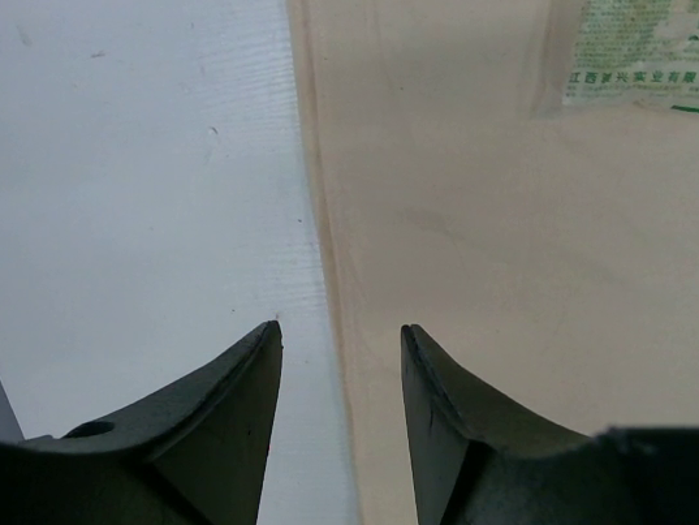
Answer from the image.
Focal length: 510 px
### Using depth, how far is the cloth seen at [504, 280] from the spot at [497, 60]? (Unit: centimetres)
approximately 12.0 cm

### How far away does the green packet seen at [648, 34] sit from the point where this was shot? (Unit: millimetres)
approximately 229 mm

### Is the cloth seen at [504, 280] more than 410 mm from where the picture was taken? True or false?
false

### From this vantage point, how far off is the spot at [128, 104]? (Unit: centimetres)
approximately 28.8 cm

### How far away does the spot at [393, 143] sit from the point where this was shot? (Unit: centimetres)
approximately 27.8 cm

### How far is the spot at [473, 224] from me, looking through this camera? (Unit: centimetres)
approximately 28.9 cm

